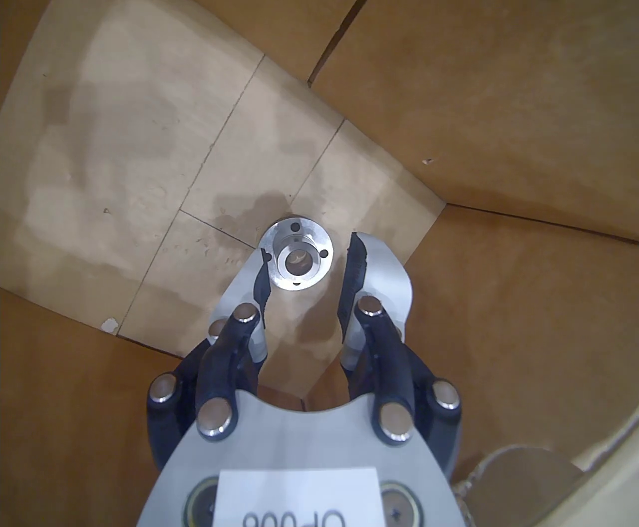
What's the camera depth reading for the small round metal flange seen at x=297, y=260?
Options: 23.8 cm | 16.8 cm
16.8 cm
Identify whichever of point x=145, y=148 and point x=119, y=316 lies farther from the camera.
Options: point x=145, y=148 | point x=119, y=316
point x=119, y=316
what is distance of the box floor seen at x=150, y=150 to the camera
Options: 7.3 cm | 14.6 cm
14.6 cm
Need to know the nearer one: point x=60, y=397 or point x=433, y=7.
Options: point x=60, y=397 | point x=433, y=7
point x=433, y=7
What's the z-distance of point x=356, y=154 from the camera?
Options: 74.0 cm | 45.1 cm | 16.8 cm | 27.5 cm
16.8 cm
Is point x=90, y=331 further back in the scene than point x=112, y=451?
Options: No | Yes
Yes
